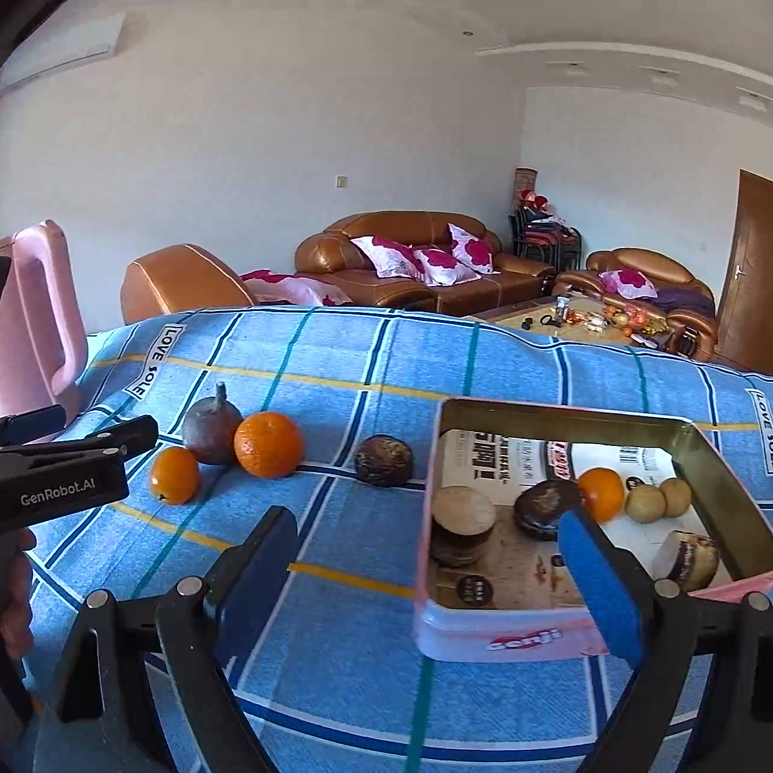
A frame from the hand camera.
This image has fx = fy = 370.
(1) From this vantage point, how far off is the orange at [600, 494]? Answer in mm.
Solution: About 191 millimetres.
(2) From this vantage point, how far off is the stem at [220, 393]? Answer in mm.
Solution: About 216 millimetres.
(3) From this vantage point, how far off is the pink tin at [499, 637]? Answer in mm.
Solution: About 116 millimetres.
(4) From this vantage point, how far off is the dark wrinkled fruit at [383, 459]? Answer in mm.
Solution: About 224 millimetres.
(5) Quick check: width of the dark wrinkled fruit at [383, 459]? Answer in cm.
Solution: Somewhere near 4 centimetres.
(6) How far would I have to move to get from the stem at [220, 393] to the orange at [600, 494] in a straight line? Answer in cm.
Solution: 25 centimetres
